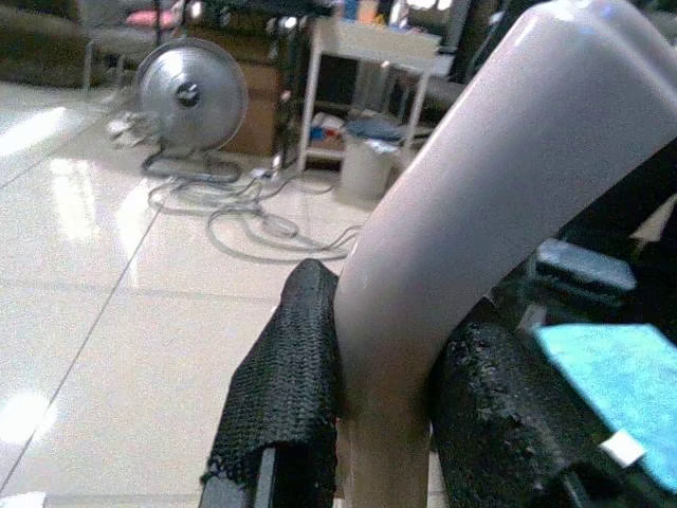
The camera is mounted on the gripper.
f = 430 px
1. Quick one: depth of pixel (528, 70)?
0.061 m
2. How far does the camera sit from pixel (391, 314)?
0.067 m
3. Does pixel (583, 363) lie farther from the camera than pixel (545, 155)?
yes
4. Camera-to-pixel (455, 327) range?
0.071 m
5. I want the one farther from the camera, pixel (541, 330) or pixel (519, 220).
pixel (541, 330)
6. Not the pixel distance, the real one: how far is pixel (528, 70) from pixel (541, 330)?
0.604 m
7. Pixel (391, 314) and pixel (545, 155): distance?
0.032 m
